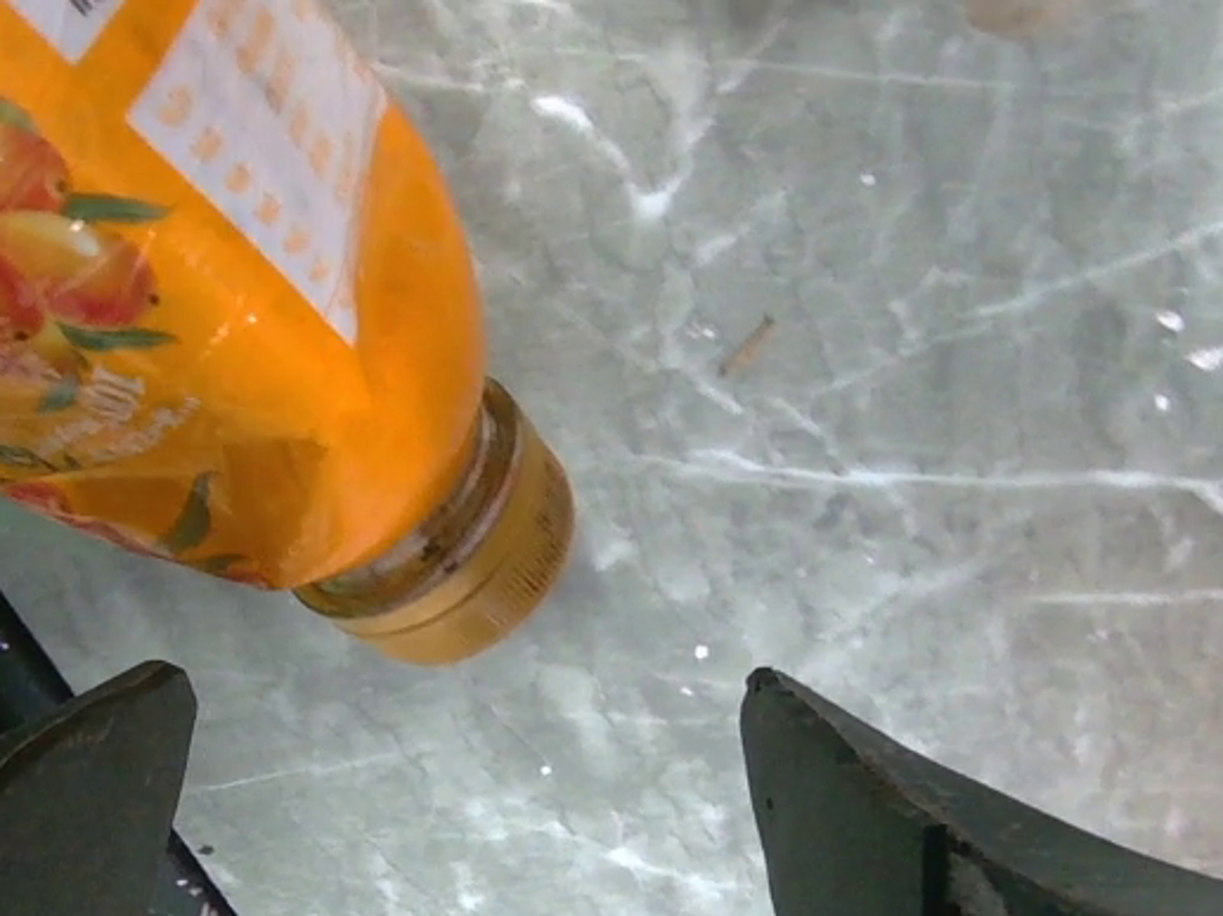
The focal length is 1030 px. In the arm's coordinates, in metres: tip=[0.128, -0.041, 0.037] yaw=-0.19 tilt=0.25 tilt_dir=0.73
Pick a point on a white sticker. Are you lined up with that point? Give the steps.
White sticker: at (259, 107)
Where the gripper would land: (438, 533)
Error right in the image ≈ -0.017 m
Error up in the image ≈ 0.084 m
Image right, in the arm's axes = (cos(yaw), sin(yaw)) = (cos(-0.19), sin(-0.19)) = (0.982, -0.189)
Image up, in the arm's axes = (-sin(yaw), cos(yaw)) = (0.189, 0.982)
Move = error right × image right + error up × image up = -0.017 × (0.982, -0.189) + 0.084 × (0.189, 0.982) = (-0.001, 0.086) m
Target = tip + move = (0.128, -0.041) + (-0.001, 0.086) = (0.127, 0.045) m
Length of the move = √((-0.001)² + 0.086²) = 0.086 m
Lined up (within 0.02 m)? 0.086 ≥ 0.02, so no
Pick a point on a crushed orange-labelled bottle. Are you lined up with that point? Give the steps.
Crushed orange-labelled bottle: at (57, 214)
Where the gripper would land: (438, 533)
Error right in the image ≈ -0.031 m
Error up in the image ≈ 0.082 m
Image right, in the arm's axes = (cos(yaw), sin(yaw)) = (cos(-0.19), sin(-0.19)) = (0.982, -0.189)
Image up, in the arm's axes = (-sin(yaw), cos(yaw)) = (0.189, 0.982)
Move = error right × image right + error up × image up = -0.031 × (0.982, -0.189) + 0.082 × (0.189, 0.982) = (-0.015, 0.086) m
Target = tip + move = (0.128, -0.041) + (-0.015, 0.086) = (0.113, 0.045) m
Length of the move = √((-0.015)² + 0.086²) = 0.087 m
Lined up (within 0.02 m)? 0.087 ≥ 0.02, so no
